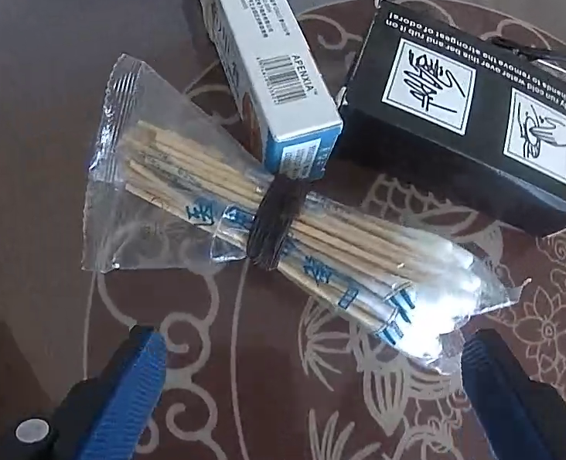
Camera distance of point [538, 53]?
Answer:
It's 19.0 cm away.
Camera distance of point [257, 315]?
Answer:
It's 16.1 cm away.
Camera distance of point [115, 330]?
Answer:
It's 15.4 cm away.
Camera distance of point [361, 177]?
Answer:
It's 18.1 cm away.
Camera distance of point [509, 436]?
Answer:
It's 7.9 cm away.
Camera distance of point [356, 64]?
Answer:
It's 15.5 cm away.
